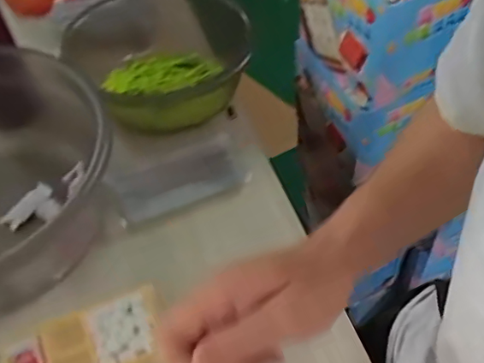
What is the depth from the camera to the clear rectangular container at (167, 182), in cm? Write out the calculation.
Edge pixels: (111, 199), (236, 153)
Actual size across the line of sight ≈ 14.6 cm
Apparent size = √((236 − 111)² + (199 − 153)²) = 133 px
Focal length ≈ 520 px
Depth = focal length × actual size ÷ apparent size = 520 × 14.6 ÷ 133 = 57.1 cm
